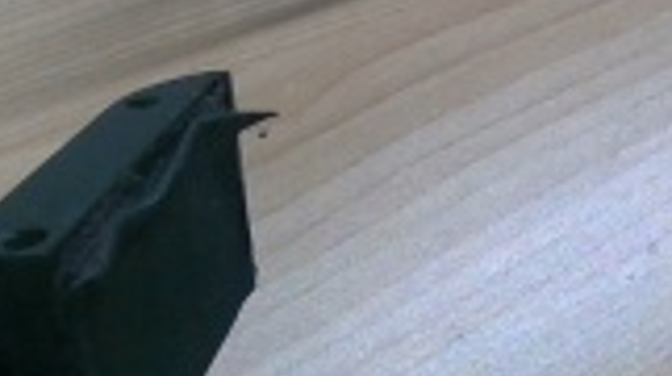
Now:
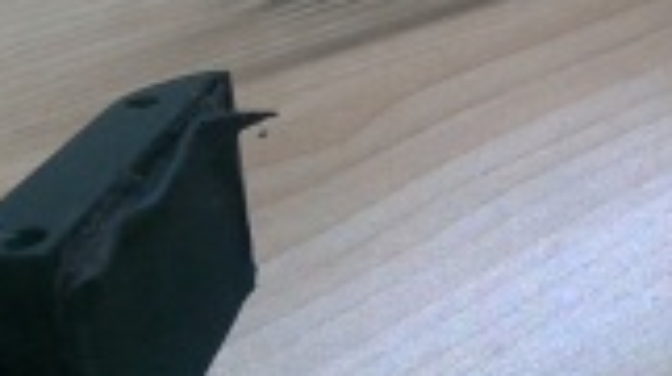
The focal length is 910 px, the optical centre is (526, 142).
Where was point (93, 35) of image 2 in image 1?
[29, 8]
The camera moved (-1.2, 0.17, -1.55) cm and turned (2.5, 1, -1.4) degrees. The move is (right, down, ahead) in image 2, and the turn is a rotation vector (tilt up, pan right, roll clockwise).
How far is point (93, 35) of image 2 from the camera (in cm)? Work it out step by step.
Same point in image 1: (29, 8)
Lens distortion: small
With the camera's turn undone = (29, 8) rotated by (-2.5, -1, 1.4) degrees = (14, 35)
Shift in x = 14 - 93 = -79 px
Pixels from centre = 14 - 526 = -512 px
Depth = (focal length × move right - pixels from centre × move ahead) / shift = (910 × (-1.2) - (-512) × (-1.55)) / (-79) = (-1092 - 793.6) / (-79) = -1885.6 / (-79) = 23.9 cm
